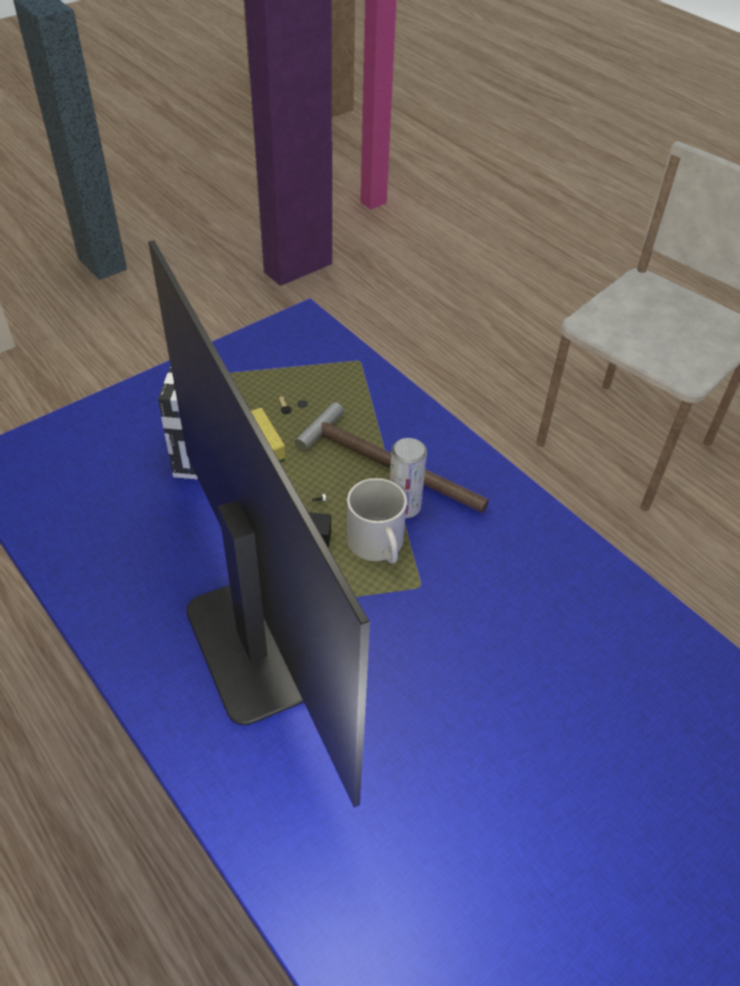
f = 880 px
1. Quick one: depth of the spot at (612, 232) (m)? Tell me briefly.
The camera is 3.61 m from the spot at (612, 232).
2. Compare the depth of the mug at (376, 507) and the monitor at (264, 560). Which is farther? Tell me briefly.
The mug, I'd say.
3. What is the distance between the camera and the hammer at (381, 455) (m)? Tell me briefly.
Roughly 1.46 m.
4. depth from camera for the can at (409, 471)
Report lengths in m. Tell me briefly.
Its depth is about 1.32 m.
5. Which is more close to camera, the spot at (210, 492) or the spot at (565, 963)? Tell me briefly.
I'd say the spot at (565, 963).
